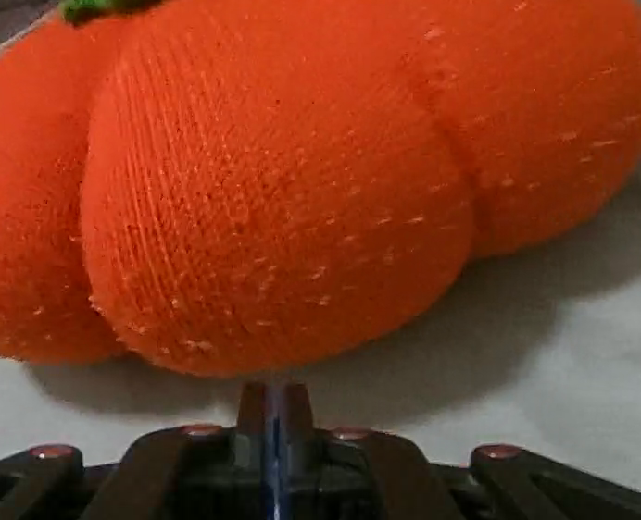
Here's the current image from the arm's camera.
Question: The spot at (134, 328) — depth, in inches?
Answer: It's 8.2 in away.

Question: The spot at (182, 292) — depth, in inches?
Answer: It's 7.8 in away.

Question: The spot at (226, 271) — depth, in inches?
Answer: It's 7.7 in away.

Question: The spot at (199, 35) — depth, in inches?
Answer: It's 8.6 in away.

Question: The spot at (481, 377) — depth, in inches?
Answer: It's 9.2 in away.

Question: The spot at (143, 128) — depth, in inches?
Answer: It's 7.9 in away.

